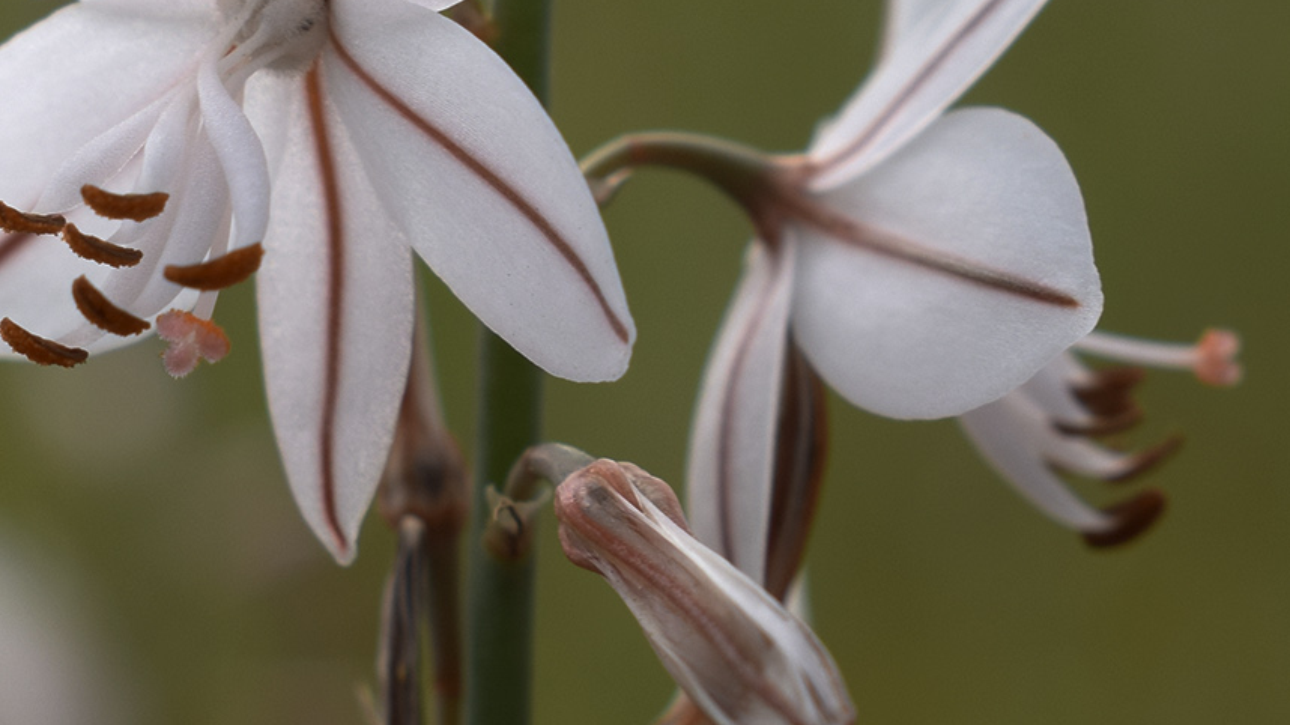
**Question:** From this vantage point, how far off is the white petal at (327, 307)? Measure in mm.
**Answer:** 69 millimeters

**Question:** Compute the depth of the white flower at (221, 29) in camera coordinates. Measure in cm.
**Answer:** 6.9 centimeters

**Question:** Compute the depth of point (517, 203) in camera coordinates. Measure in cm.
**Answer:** 6.4 centimeters

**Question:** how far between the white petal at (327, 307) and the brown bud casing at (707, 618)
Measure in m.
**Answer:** 0.013 meters

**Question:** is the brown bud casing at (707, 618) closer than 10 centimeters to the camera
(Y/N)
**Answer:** Y

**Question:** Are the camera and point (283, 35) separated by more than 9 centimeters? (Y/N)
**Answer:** N

